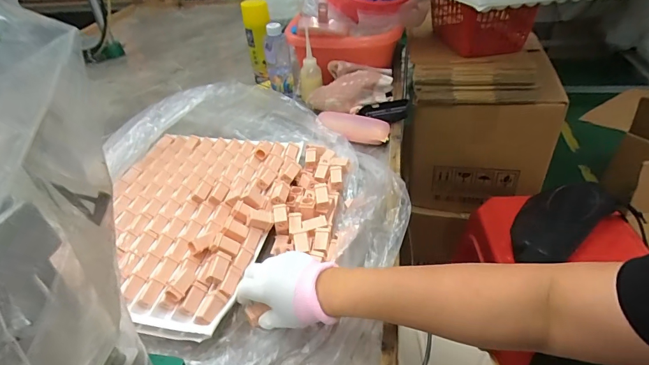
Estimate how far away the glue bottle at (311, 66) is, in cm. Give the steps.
Edges: (305, 28), (305, 101)
True size ≈ 17.0 cm
Size in pixels = 101 - 28 = 73 px
Focal length ≈ 390 px
Distance from the camera = focal length · true size / size in pixels = 390 · 17.0 / 73 = 90.8 cm
